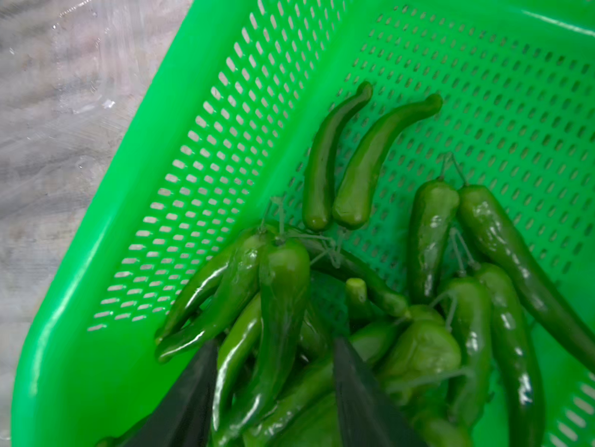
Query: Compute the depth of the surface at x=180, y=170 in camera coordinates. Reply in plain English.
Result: Estimated at 119 millimeters.
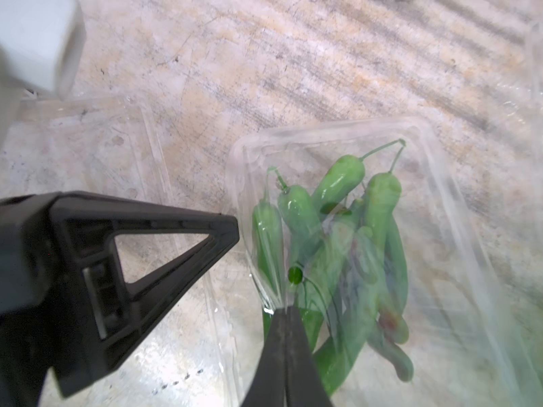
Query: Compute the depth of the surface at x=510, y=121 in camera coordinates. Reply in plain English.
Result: Estimated at 207 millimeters.
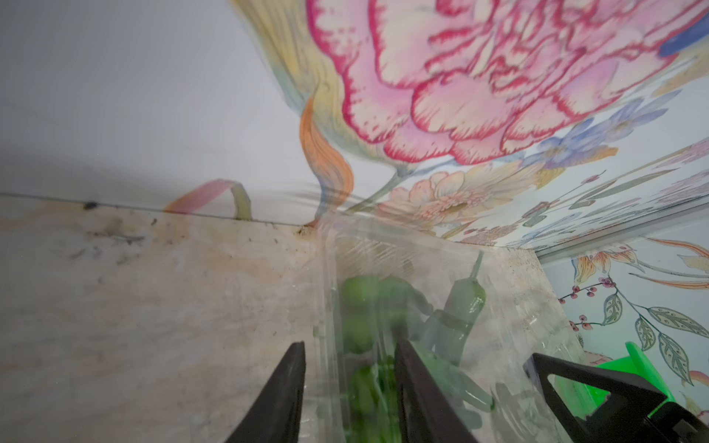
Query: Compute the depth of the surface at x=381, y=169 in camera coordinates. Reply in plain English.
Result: Estimated at 135 millimeters.
